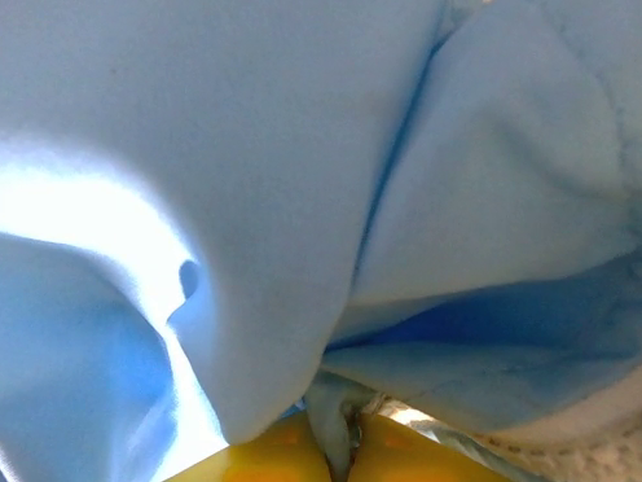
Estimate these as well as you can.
Less than 4 cm from the camera: is that where the point at (625, 356) is? Reply YES or NO.
NO.
What's the distance to the point at (374, 384) from the camera position?
Roughly 8.7 cm from the viewpoint.
What's the depth to the point at (236, 232)?
Around 9.1 cm.
